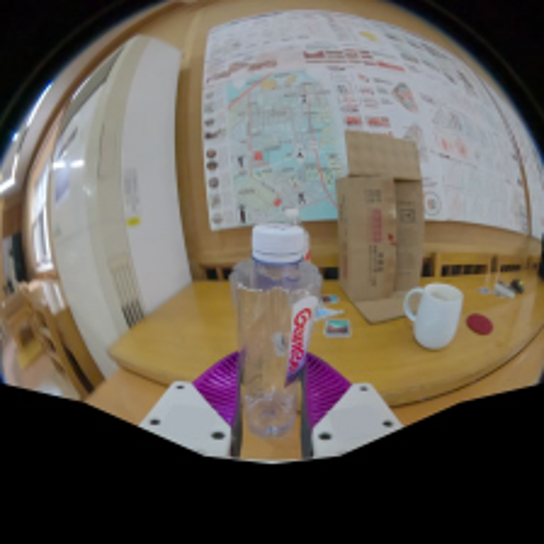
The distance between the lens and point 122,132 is 369 millimeters.
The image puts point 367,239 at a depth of 440 millimeters.
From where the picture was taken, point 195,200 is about 724 millimeters away.
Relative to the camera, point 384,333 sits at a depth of 355 millimeters.
